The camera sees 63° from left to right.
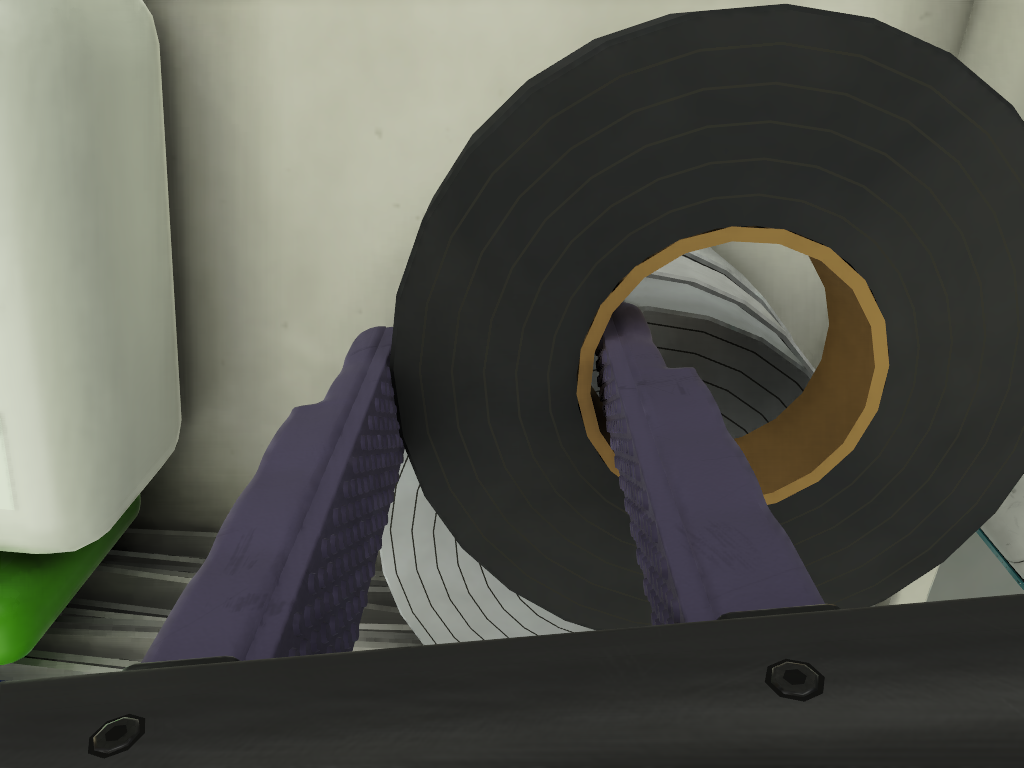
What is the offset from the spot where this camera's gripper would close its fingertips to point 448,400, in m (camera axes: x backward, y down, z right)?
(0.024, 0.010, -0.012)

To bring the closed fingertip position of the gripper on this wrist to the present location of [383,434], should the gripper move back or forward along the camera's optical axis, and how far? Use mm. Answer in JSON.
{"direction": "back", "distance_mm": 37}

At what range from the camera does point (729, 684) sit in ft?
0.229

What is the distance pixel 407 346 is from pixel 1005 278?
126 mm

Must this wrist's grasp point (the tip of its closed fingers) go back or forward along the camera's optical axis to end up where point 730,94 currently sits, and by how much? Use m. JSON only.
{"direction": "back", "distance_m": 0.050}

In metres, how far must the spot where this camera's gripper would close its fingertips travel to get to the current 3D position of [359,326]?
0.160

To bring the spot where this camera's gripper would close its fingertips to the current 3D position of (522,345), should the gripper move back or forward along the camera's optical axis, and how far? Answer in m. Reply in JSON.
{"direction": "back", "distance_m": 0.030}

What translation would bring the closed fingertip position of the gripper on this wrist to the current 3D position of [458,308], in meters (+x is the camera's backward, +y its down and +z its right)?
(0.033, -0.010, -0.009)

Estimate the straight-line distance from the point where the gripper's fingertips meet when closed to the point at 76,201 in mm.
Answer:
144

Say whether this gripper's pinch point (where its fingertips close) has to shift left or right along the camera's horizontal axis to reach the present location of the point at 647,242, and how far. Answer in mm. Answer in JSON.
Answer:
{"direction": "right", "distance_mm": 30}

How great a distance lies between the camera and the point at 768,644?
0.074 meters

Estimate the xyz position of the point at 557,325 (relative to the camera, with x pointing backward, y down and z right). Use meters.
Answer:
(-0.177, -0.012, 0.010)

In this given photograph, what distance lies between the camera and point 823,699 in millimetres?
67

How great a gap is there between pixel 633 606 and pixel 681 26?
0.434 feet

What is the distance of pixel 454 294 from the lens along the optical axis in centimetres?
17.4

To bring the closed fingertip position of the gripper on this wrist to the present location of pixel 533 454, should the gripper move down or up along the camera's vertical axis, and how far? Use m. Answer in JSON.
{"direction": "down", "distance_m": 0.022}

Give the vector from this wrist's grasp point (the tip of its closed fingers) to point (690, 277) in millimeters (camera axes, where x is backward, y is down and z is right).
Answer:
(-66, -29, 62)

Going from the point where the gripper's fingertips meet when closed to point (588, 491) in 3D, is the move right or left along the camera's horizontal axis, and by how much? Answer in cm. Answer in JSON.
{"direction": "right", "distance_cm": 2.0}

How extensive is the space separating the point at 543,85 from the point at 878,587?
0.143 meters

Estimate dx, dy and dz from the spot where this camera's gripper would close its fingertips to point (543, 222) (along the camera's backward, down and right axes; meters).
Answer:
(0.040, -0.027, 0.009)
